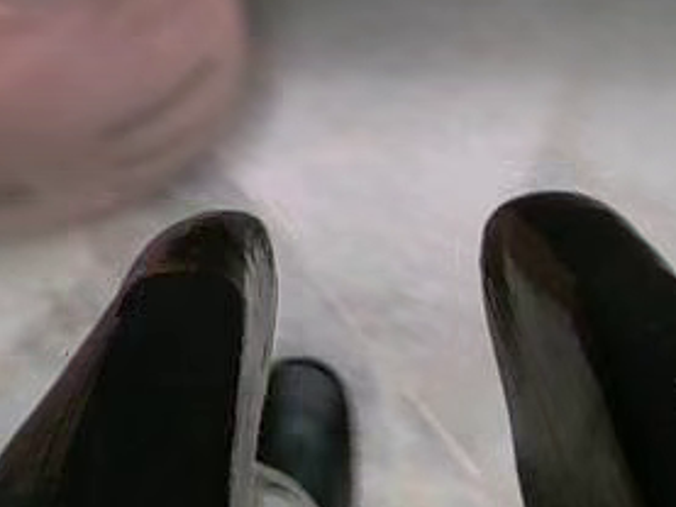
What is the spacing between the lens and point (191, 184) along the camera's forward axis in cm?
65.8

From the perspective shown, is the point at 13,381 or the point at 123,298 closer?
the point at 123,298

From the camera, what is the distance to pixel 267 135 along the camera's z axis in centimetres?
65.7

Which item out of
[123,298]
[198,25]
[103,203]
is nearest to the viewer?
[123,298]

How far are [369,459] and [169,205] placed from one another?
0.689 ft

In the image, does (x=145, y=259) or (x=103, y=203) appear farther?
(x=103, y=203)

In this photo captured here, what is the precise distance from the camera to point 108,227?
0.66 m

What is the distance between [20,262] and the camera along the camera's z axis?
25.96 inches

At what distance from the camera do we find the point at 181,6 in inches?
18.57

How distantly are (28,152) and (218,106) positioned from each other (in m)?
0.12

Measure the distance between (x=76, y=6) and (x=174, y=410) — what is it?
38.1cm

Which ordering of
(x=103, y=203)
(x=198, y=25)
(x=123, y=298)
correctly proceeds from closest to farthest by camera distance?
(x=123, y=298) < (x=198, y=25) < (x=103, y=203)

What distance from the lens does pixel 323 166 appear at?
0.66 metres

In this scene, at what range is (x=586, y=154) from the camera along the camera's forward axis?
0.65m

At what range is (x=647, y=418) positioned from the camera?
66 millimetres

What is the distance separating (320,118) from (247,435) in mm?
592

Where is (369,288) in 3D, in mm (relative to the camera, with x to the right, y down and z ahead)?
(19, 21, 654)

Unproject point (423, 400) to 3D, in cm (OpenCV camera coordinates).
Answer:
(5.3, 9.3, 65.3)

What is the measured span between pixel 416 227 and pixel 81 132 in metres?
0.25

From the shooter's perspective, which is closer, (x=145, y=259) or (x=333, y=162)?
(x=145, y=259)

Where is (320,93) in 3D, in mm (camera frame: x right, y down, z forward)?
(-13, -108, 656)

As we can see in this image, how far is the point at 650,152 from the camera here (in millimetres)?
651

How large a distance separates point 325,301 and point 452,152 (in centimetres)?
12.8
